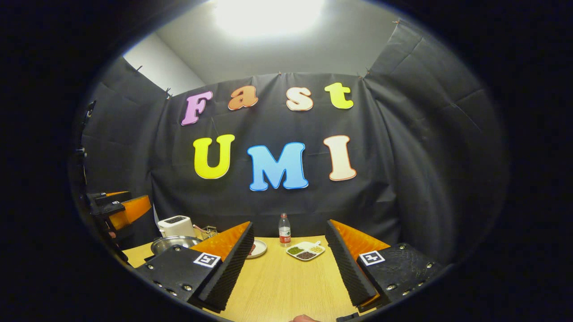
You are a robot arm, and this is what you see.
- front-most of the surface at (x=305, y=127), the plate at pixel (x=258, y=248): the plate at pixel (x=258, y=248)
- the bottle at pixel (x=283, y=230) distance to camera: 0.653 m
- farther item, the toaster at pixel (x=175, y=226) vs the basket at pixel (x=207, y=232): the basket
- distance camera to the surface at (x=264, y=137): 0.865 m
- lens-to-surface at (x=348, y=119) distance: 0.841 m
